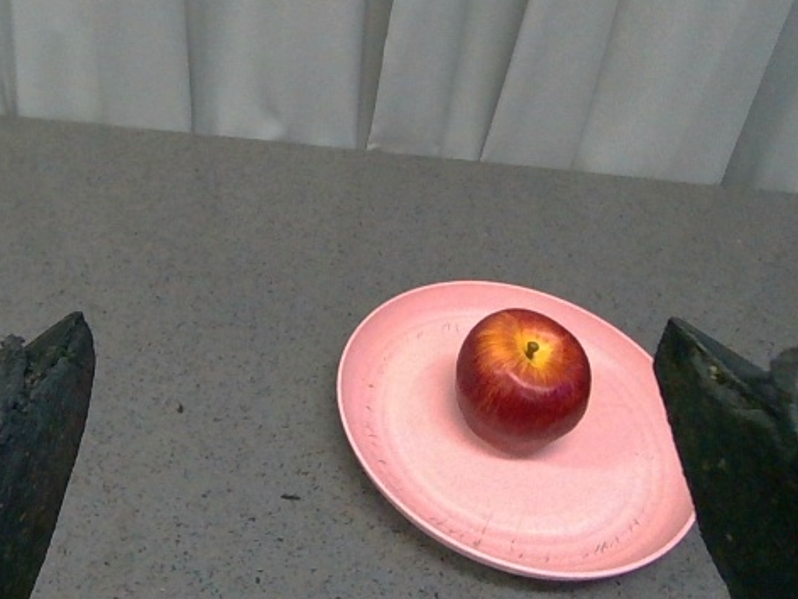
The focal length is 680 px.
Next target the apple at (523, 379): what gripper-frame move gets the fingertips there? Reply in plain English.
11.3 cm right, 20.4 cm down and 20.4 cm forward in the hand's frame.
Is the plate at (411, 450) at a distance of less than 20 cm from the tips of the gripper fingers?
No.
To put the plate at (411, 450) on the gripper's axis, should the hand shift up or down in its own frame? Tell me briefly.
Move down.
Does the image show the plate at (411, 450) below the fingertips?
Yes.
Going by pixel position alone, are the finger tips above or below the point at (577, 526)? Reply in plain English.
The finger tips appear above the point at (577, 526) in the image.
